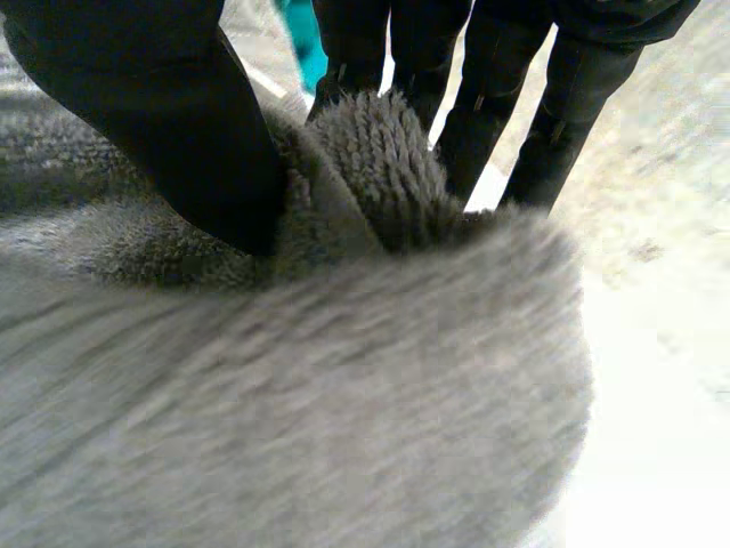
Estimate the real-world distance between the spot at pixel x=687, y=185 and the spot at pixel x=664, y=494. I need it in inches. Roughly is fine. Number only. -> 16
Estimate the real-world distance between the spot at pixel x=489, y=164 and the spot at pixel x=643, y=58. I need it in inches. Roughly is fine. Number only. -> 9
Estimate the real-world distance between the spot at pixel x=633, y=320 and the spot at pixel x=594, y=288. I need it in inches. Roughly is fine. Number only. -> 3
